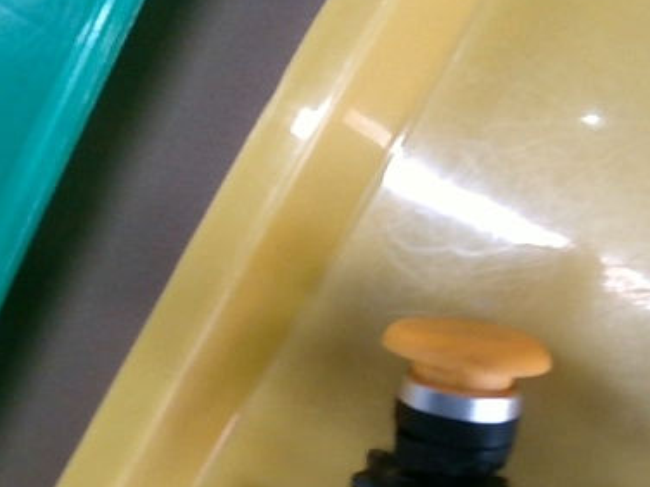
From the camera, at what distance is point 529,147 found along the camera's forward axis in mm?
168

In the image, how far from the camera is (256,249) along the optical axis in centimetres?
15.9

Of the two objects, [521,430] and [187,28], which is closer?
[521,430]

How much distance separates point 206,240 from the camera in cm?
16.0

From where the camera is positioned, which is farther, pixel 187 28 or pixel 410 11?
pixel 187 28

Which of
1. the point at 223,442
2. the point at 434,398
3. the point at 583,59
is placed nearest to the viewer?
the point at 434,398

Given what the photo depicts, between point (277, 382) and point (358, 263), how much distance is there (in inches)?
1.55

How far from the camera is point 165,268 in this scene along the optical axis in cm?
19.3

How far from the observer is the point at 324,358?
0.18 m

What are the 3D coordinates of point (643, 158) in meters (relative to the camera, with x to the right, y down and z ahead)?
(0.080, -0.022, 0.160)

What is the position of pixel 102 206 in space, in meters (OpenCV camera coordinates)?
(-0.061, -0.010, 0.198)

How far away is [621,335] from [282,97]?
0.10 m

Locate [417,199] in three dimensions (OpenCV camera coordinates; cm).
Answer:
(2.4, -1.1, 17.4)

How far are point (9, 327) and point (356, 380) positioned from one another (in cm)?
10.3

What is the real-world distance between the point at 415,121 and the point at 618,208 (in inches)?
2.21

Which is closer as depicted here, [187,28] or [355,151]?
[355,151]

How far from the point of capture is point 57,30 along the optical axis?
0.665ft

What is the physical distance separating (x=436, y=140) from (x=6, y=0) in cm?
12.9

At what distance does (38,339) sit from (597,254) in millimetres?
157

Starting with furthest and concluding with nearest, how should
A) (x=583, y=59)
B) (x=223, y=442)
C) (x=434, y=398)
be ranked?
(x=223, y=442), (x=583, y=59), (x=434, y=398)

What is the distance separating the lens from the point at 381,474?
6.06 inches

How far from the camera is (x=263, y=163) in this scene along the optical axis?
0.16 meters

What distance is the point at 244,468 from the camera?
0.18m
